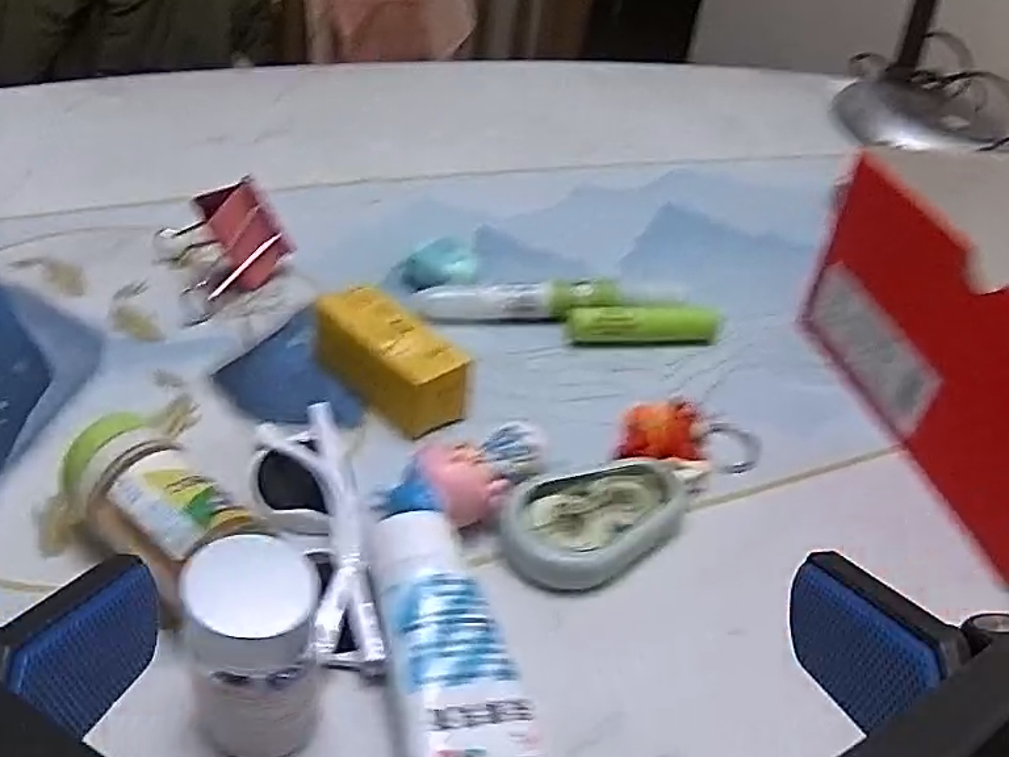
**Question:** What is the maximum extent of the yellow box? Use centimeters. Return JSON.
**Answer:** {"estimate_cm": 8.3}

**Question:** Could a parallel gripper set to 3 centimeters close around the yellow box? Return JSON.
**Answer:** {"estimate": false}

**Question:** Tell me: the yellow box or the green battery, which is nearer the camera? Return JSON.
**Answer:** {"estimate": "yellow box"}

